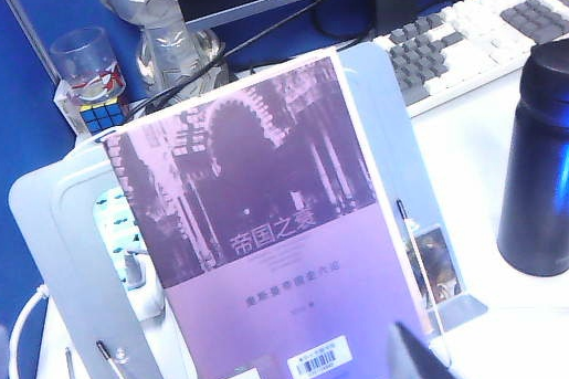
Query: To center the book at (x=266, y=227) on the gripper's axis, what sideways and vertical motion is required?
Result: Right: 0.022 meters, down: 0.126 meters.
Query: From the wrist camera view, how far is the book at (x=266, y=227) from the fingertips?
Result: 0.221 meters.
